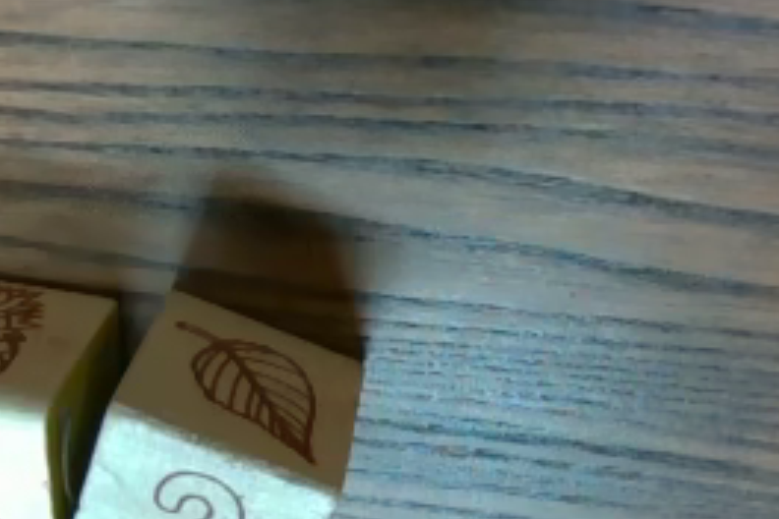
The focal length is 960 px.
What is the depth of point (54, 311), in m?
0.14
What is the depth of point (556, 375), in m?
0.13
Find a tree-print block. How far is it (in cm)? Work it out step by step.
Position in the image: (222, 446)
Edge pixels: (108, 418), (333, 505)
Size in pixels = √((333 - 108)² + (505 - 418)²) = 241 px
Physical size ≈ 2.9 cm
Distance from the camera = focal length × physical size / size in pixels = 960 × 2.9 / 241 = 11.6 cm
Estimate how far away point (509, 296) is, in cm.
12.9
